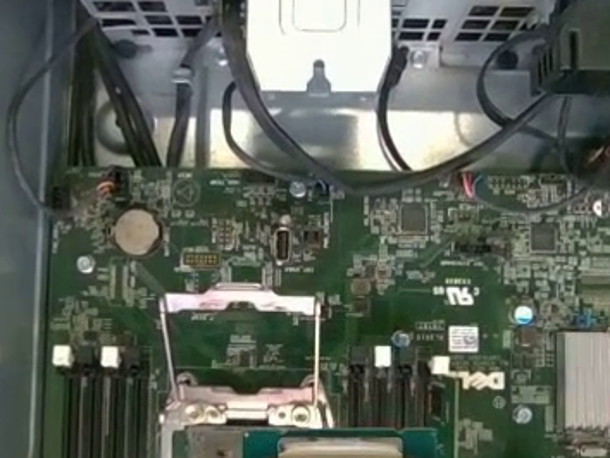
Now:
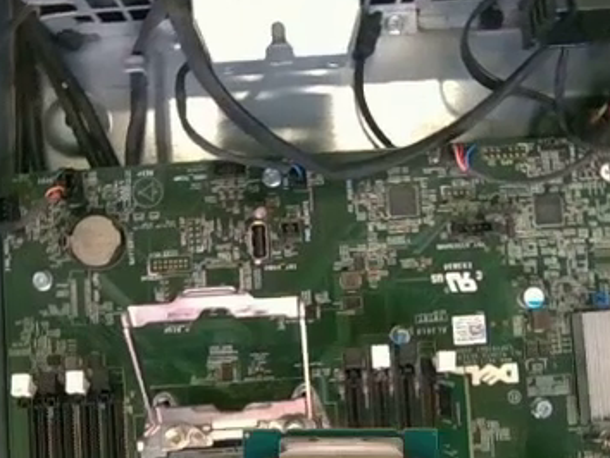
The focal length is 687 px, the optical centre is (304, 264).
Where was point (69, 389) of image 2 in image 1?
[104, 363]
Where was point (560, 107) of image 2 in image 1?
[562, 146]
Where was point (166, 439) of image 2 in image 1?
[185, 414]
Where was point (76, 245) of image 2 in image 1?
[118, 234]
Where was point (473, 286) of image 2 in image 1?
[470, 300]
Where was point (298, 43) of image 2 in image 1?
[336, 80]
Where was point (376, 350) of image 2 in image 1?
[379, 350]
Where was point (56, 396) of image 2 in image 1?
[91, 368]
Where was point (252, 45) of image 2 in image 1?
[295, 78]
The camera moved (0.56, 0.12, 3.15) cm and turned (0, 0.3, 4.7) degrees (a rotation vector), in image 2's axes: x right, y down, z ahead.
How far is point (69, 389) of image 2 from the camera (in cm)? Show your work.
Match in image 1: (104, 363)
Lens distortion: small
With the camera's turn undone = (104, 363) rotated by (0, -0.3, -4.7) degrees = (109, 379)
Shift in x = 109 - 69 = 40 px
Pixels from centre = 109 - 304 = -195 px
Depth = (focal length × move right - pixels from centre × move ahead) / shift = (687 × 0.56 - (-195) × 3.15) / 40 = (384.72 - (-614.25)) / 40 = 998.97 / 40 = 25.0 cm
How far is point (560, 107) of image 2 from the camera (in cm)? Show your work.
Match in image 1: (562, 146)
Lens distortion: small
With the camera's turn undone = (562, 146) rotated by (0, -0.3, -4.7) degrees = (547, 126)
Shift in y = 126 - 107 = 19 px
Pixels from centre = 126 - 264 = -138 px
Depth = (focal length × move down - pixels from centre × move ahead) / shift = (687 × 0.12 - (-138) × 3.15) / 19 = (82.44 - (-434.7)) / 19 = 517.14 / 19 = 27.2 cm
